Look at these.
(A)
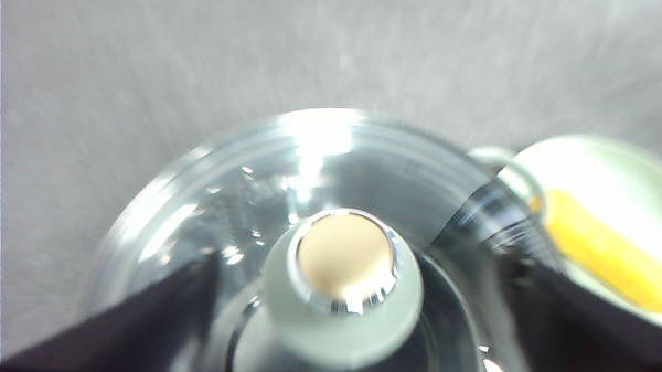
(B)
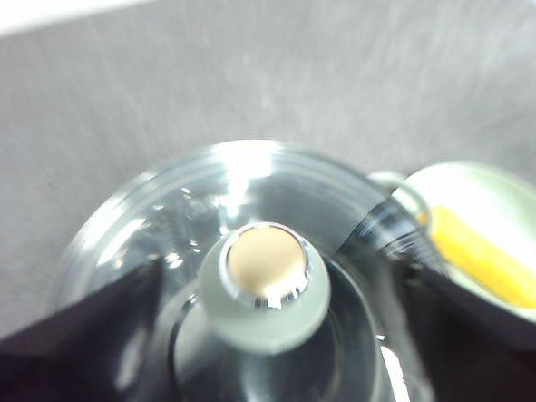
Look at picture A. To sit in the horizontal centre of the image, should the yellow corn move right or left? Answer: left
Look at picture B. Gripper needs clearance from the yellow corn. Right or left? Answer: left
